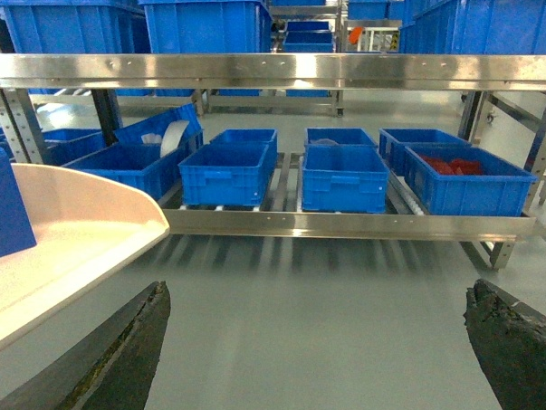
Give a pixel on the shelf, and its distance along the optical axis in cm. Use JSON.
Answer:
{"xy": [346, 224], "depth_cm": 135.3}

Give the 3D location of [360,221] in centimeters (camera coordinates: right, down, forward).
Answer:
(32.6, 6.1, 134.3)

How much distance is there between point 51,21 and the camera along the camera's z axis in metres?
1.120

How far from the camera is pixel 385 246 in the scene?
1775mm

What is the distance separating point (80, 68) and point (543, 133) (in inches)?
63.09

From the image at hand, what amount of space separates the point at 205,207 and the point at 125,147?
0.641m

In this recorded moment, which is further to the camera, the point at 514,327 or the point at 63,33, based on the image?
the point at 63,33

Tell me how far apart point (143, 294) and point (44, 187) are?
273mm

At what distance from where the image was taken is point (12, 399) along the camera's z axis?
63 millimetres

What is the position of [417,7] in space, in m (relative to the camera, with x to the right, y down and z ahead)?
(0.601, -0.821, 1.499)

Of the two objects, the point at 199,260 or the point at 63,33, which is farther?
the point at 199,260

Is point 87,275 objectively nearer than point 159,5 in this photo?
Yes

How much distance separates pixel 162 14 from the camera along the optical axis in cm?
107.1

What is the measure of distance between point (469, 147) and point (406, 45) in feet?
1.817

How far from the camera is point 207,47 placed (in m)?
1.102

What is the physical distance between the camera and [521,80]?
1041mm

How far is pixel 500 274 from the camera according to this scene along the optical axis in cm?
158.4

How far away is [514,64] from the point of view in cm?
101.1
